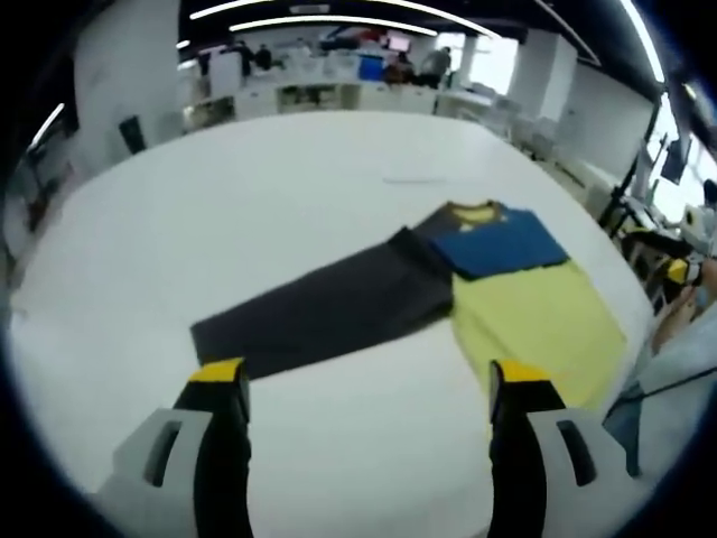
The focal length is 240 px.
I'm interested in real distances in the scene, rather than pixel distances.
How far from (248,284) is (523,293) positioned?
390 millimetres

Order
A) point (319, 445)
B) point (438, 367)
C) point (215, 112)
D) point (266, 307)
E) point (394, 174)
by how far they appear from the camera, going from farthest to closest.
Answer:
point (215, 112) > point (394, 174) > point (266, 307) > point (438, 367) > point (319, 445)

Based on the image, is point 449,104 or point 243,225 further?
point 449,104

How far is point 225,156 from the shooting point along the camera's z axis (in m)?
0.52

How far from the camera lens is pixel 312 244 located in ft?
1.08

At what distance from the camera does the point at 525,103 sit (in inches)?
108.89

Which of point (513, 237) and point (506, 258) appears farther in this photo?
point (513, 237)

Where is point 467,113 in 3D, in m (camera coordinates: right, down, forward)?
(0.967, -1.430, 1.827)

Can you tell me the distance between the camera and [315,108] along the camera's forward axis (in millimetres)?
3281

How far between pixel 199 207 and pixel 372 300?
371mm

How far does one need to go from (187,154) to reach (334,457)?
853mm

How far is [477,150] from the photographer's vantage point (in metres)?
0.70

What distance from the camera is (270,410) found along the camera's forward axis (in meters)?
0.18

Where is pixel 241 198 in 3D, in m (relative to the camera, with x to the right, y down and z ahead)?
(-0.235, -0.117, 0.389)

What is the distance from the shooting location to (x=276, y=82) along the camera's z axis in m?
1.63

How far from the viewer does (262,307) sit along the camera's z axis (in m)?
0.25

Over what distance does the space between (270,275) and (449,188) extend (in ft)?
1.30

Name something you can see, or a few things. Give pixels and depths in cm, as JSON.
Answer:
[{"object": "white table", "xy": [280, 167], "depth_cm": 47.4}]
